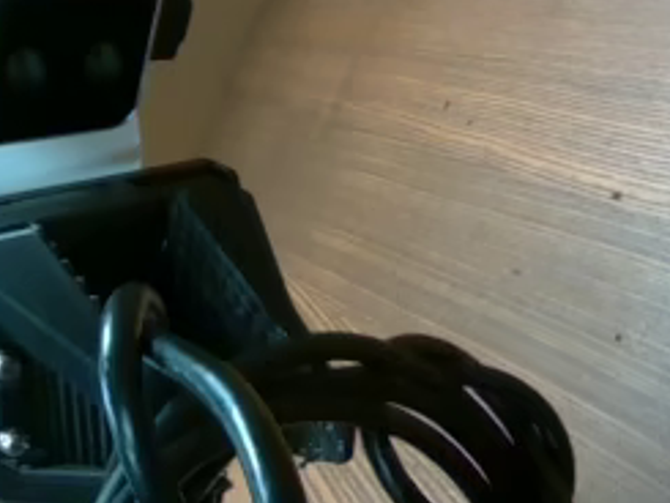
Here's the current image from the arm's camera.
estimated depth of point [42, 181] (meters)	0.221
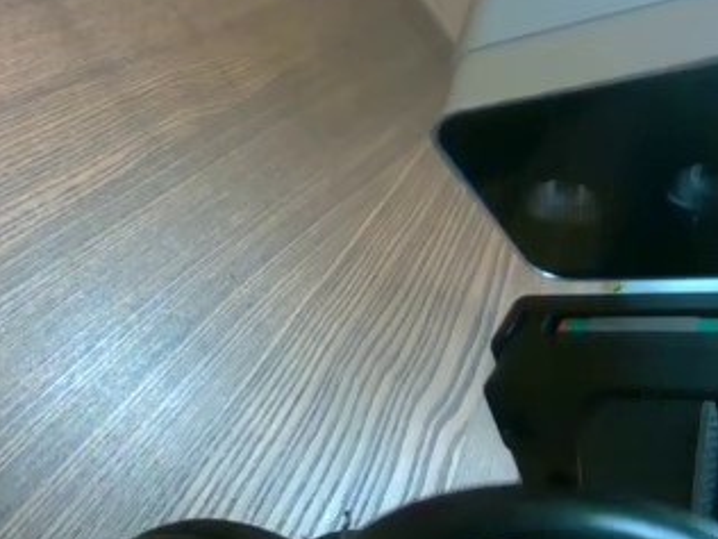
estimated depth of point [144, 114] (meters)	0.409
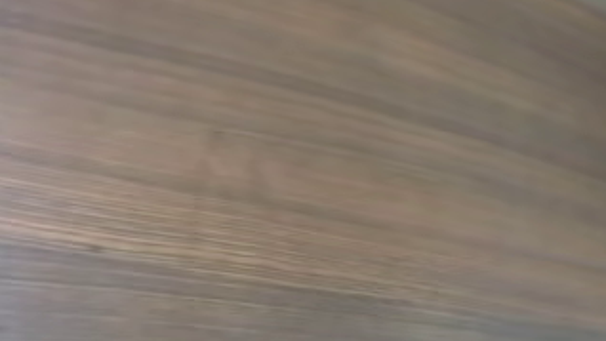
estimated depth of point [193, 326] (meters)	0.353
